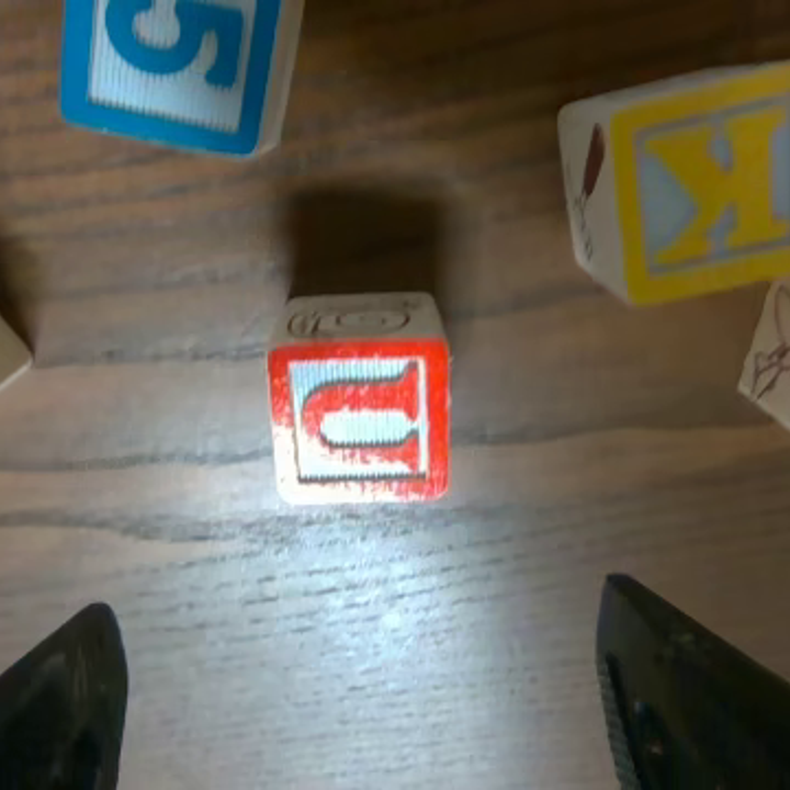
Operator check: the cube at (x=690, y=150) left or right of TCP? Right.
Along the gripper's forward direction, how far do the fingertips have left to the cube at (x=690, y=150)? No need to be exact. Roughly 4 cm.
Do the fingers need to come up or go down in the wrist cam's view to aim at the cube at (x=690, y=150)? Up.
